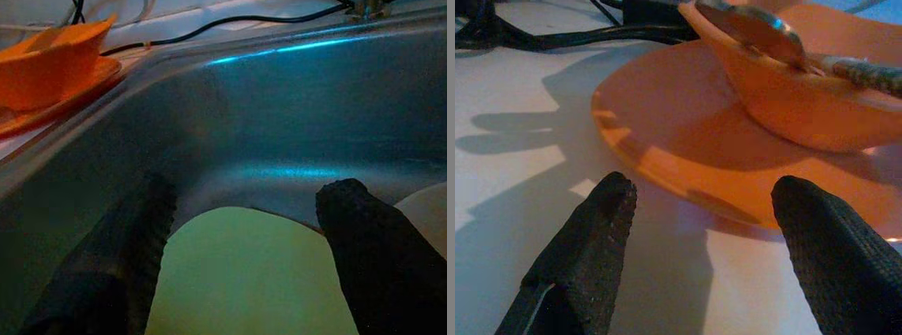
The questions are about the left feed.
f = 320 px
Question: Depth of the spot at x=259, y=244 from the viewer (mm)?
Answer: around 284 mm

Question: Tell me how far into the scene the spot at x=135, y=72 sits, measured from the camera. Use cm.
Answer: around 35.2 cm

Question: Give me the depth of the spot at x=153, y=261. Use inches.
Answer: around 3.0 in

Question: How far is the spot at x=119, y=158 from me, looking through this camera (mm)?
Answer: around 305 mm

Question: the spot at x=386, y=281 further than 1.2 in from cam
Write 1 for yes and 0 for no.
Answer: 1

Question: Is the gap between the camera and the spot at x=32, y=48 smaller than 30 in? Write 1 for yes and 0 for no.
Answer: 1

